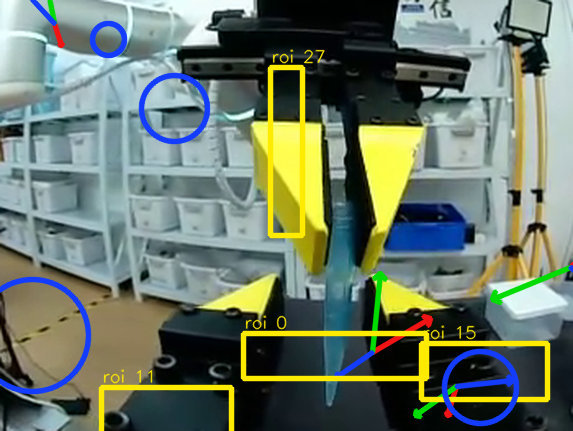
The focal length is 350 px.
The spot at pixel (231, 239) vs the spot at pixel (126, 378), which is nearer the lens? spot at pixel (126, 378)
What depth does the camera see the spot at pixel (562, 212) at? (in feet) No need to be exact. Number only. 6
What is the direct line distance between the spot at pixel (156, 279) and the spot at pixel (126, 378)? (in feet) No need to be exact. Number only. 3
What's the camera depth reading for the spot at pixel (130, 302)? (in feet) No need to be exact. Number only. 7
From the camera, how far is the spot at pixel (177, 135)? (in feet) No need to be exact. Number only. 7
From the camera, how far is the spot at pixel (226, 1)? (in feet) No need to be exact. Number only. 8
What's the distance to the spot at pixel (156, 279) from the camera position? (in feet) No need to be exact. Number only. 8
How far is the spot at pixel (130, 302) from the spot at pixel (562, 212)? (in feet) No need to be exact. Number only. 10
